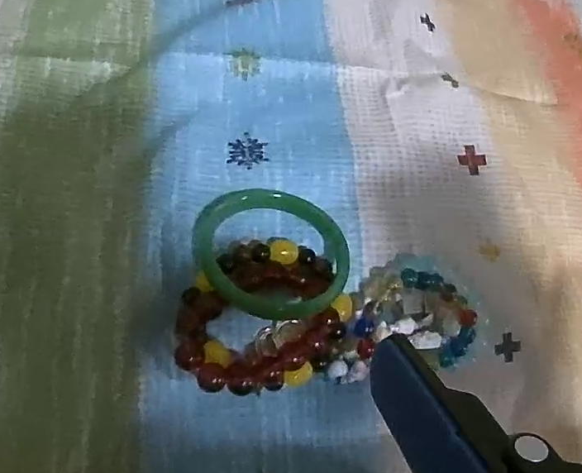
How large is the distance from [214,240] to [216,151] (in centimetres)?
5.1

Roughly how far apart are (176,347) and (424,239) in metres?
0.146

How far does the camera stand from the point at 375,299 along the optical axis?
0.253m

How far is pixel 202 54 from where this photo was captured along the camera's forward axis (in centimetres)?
28.8

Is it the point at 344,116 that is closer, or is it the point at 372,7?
the point at 344,116

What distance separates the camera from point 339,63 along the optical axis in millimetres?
311

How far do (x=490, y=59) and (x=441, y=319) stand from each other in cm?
21.2

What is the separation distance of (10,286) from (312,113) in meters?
0.191

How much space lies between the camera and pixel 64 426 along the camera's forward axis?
0.191 metres

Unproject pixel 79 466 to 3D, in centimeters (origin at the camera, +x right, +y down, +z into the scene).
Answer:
(-8.3, 10.0, 18.6)

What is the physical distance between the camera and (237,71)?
290 mm

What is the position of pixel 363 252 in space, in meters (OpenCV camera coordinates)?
(0.038, 0.009, 0.267)

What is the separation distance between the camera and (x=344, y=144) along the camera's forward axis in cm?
28.8

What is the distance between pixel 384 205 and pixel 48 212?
0.179 metres

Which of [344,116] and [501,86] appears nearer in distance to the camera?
[344,116]

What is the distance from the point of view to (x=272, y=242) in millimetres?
255

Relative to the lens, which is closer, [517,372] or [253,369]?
[253,369]

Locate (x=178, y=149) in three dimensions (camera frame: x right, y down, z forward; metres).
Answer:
(-0.059, -0.046, 0.262)

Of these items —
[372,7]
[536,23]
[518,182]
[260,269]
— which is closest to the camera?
[260,269]

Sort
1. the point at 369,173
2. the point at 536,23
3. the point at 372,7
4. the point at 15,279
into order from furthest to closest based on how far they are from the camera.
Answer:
the point at 536,23 → the point at 372,7 → the point at 369,173 → the point at 15,279

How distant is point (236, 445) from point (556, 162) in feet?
0.935

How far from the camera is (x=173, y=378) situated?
0.216m

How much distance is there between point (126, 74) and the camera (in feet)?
0.891
